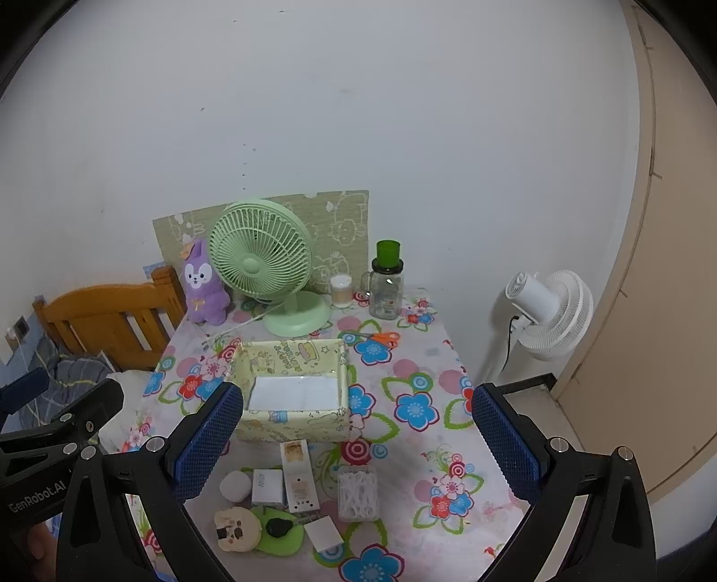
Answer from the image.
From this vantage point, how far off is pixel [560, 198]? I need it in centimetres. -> 65.6
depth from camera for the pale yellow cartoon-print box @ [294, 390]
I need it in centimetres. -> 49.4
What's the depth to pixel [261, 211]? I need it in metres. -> 0.428
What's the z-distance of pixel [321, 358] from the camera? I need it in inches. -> 19.3
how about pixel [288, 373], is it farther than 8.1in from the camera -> yes
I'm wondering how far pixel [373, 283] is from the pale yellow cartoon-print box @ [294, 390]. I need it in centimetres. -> 29.7
